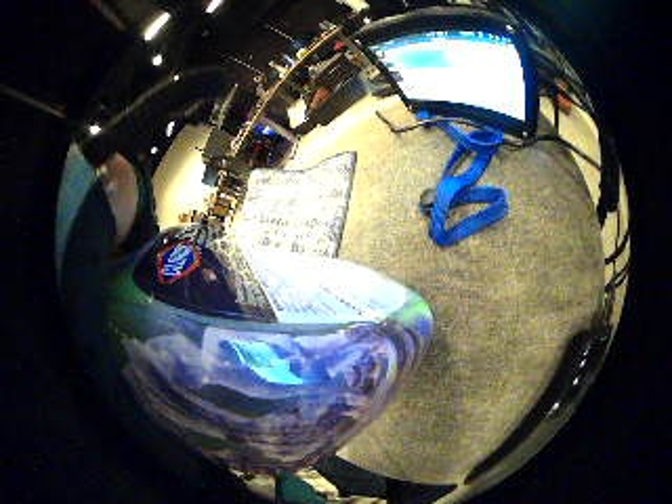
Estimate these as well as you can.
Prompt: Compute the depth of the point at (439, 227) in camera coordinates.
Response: 11.2 cm

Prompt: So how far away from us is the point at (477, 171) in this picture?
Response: 9.7 cm

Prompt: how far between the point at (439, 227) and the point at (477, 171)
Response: 6.2 cm

